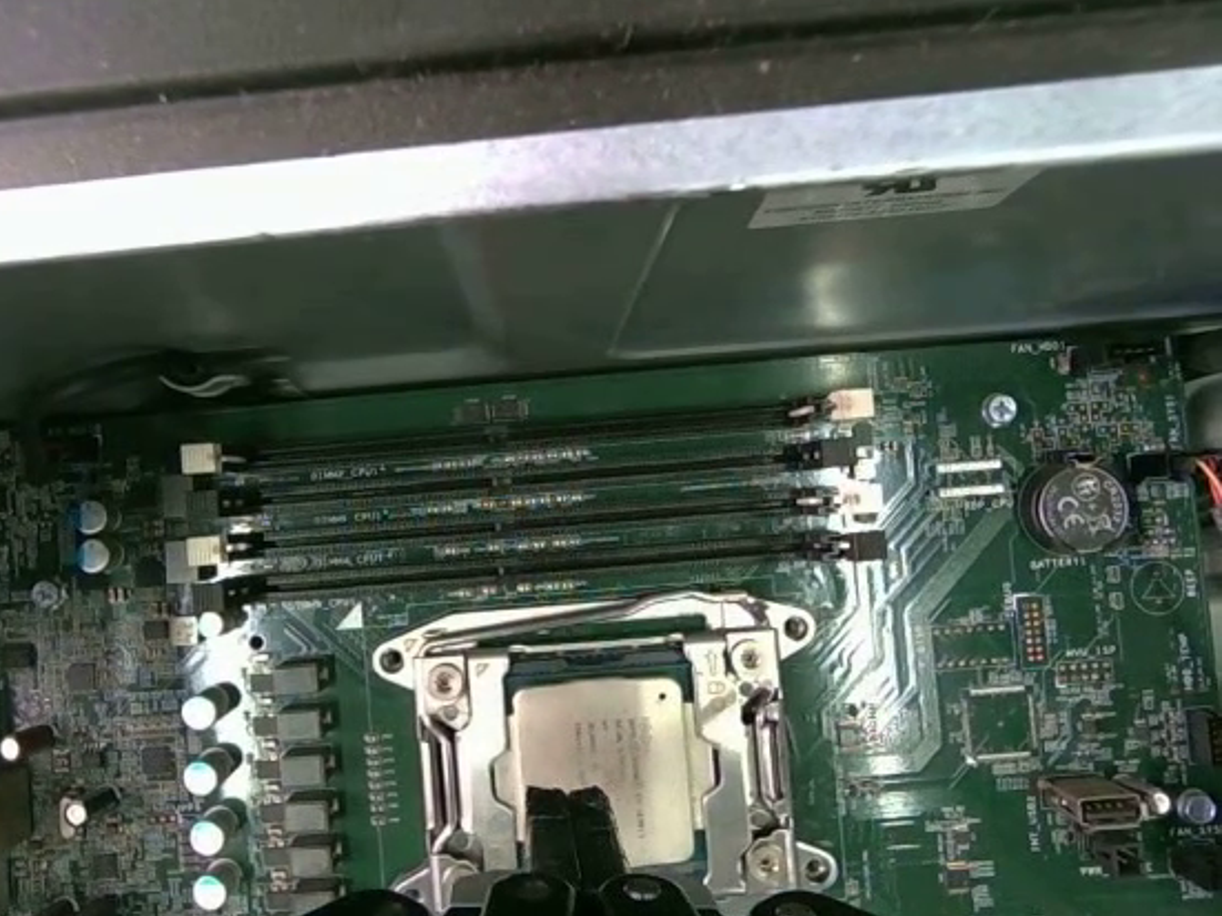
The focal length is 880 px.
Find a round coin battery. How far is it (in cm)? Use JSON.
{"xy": [1072, 509], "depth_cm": 19.7}
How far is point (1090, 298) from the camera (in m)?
0.177
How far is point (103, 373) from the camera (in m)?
0.170
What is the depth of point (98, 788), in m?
0.208
